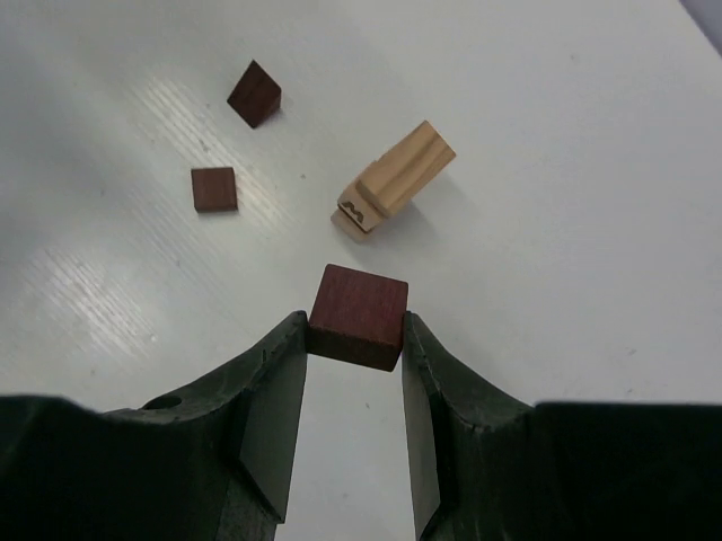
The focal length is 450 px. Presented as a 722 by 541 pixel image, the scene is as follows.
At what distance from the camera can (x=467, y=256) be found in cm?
37.0

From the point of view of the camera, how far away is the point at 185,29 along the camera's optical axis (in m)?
0.333

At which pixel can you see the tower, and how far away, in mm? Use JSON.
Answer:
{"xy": [394, 180], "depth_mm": 268}

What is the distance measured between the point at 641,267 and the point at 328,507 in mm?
345

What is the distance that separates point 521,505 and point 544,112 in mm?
419

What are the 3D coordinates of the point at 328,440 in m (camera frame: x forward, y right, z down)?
(0.332, -0.031, 0.130)

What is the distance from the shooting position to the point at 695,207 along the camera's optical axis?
0.429 meters

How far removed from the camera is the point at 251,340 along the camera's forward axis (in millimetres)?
326

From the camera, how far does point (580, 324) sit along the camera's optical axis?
0.389 meters

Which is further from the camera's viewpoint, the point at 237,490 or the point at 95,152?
the point at 95,152

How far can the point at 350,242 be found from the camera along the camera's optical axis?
348 mm

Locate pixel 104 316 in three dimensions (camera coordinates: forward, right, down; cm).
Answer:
(30.5, -18.4, 3.3)

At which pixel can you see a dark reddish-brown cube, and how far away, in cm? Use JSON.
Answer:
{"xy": [360, 316], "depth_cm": 14.4}

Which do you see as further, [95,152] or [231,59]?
[231,59]

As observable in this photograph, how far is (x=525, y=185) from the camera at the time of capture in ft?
1.272

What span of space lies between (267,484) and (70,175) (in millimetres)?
307

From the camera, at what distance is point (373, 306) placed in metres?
0.148

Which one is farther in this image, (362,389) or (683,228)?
(683,228)

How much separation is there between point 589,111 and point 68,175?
437mm
